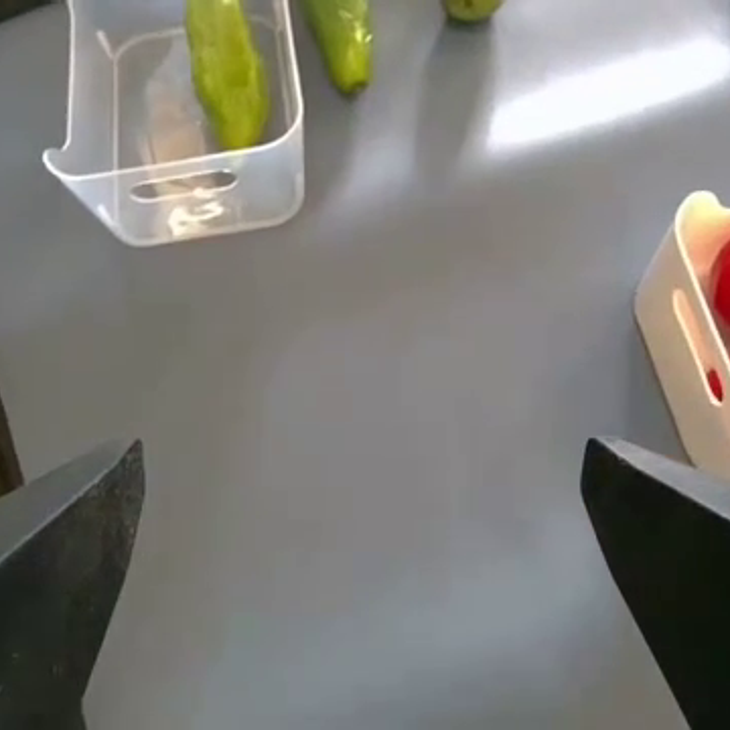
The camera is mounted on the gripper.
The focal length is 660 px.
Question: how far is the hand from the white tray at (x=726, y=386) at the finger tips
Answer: Estimated at 242mm.

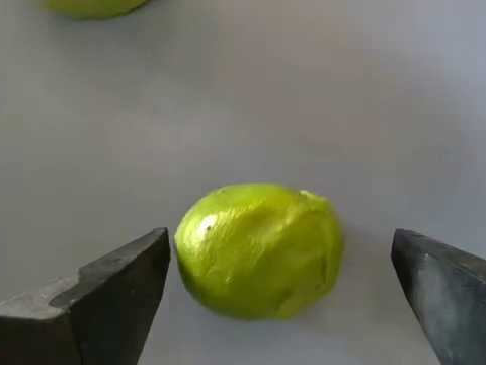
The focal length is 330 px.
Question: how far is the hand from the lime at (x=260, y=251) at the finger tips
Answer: Estimated at 19mm.

